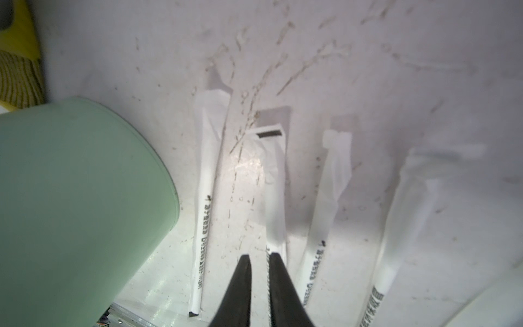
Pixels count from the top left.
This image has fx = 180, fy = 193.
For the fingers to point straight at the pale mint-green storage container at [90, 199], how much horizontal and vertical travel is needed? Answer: Needs 0.072 meters to the left and 0.039 meters up to point at the pale mint-green storage container.
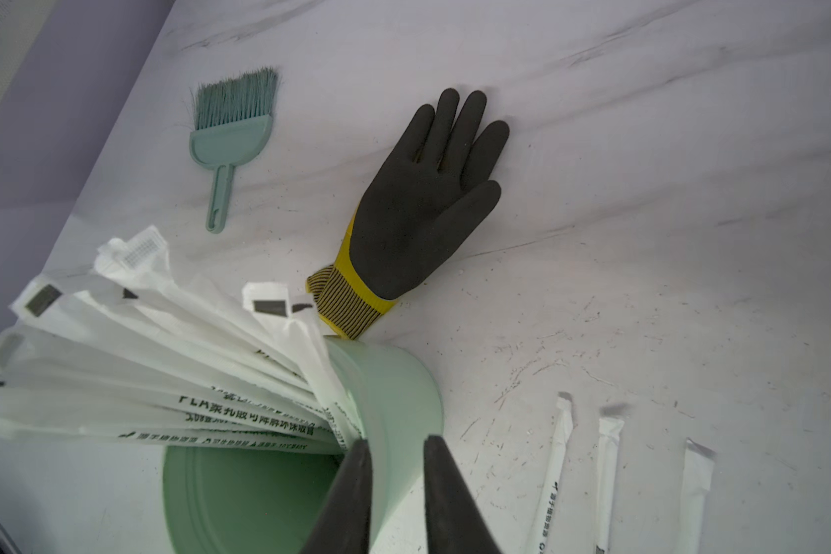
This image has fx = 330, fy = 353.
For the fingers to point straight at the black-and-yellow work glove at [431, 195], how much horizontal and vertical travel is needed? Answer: Needs 0.030 meters to the right and 0.009 meters up to point at the black-and-yellow work glove at [431, 195].
